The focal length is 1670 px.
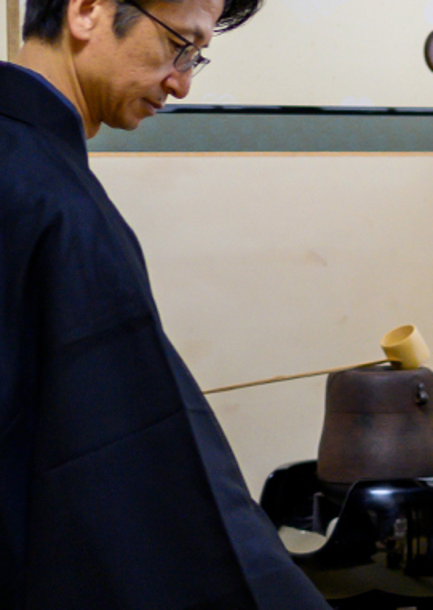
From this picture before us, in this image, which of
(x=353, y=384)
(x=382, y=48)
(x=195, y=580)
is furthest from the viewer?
(x=382, y=48)

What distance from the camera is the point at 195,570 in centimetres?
222

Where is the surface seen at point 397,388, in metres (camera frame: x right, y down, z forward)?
(0.34, 0.16, 3.16)

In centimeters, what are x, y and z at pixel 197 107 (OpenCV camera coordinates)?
(-4, -41, 347)

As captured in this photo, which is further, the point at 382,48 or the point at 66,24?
the point at 382,48

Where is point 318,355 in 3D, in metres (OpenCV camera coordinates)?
(0.22, 0.11, 3.63)

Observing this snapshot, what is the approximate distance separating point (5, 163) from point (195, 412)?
17.4 inches

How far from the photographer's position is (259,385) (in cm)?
357

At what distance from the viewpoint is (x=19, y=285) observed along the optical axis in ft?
7.61

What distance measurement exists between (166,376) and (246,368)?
124 cm

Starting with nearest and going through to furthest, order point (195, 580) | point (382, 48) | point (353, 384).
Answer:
point (195, 580), point (353, 384), point (382, 48)

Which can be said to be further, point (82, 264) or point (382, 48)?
point (382, 48)

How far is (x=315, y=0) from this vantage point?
3666 millimetres

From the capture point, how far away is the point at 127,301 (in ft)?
7.59

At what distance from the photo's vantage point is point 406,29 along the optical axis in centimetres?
381

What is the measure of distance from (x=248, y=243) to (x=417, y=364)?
491mm

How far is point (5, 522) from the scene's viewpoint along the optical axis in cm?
228

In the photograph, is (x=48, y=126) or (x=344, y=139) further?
(x=344, y=139)

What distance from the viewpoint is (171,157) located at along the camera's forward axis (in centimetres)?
342

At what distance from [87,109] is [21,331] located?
0.40 meters

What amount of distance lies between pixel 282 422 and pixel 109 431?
1368 mm

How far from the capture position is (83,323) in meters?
2.29

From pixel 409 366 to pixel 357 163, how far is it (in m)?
0.61
